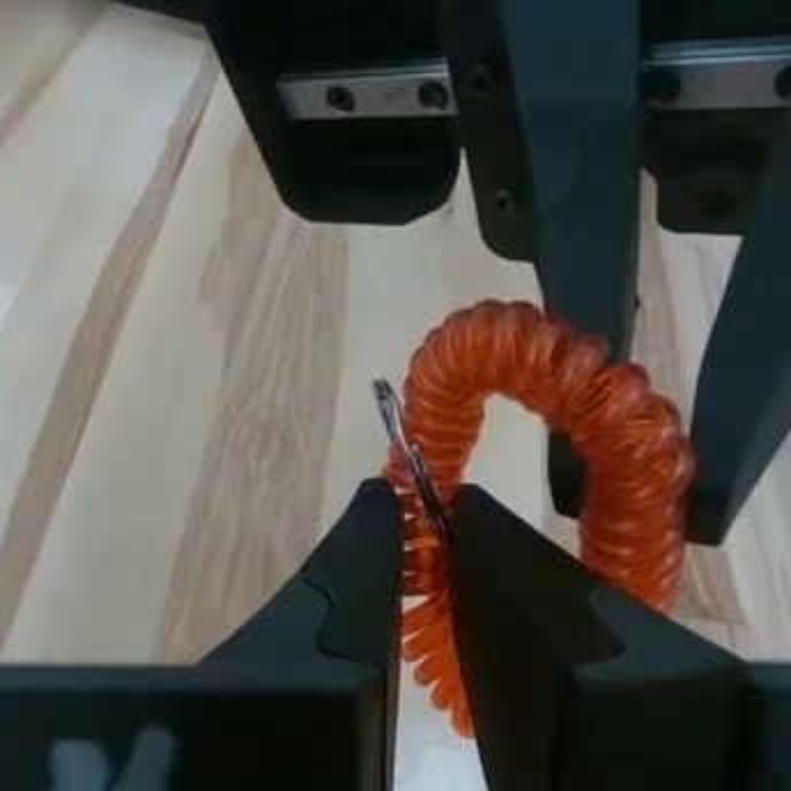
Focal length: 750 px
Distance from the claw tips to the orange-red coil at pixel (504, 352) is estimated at 0.030 meters.
